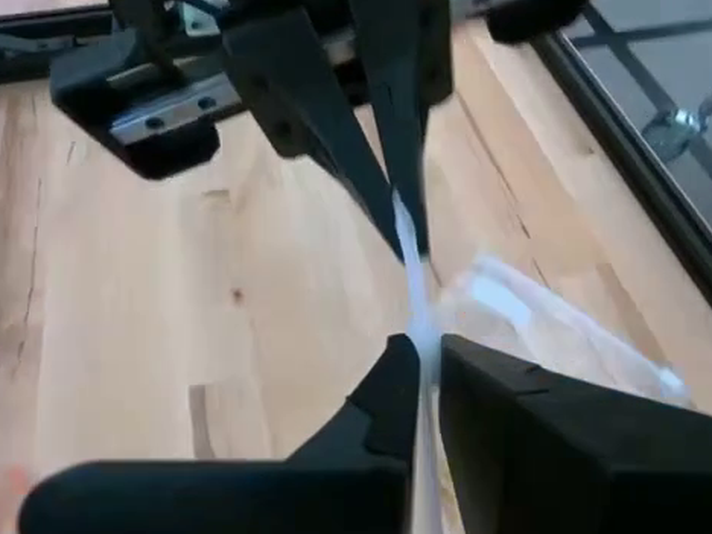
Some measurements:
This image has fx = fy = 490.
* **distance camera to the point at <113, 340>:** 326 mm
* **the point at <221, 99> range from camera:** 180 mm
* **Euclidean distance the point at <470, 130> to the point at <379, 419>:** 398 mm
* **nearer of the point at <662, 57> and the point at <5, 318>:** the point at <5, 318>
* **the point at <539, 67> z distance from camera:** 475 mm
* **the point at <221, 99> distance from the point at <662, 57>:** 1914 mm
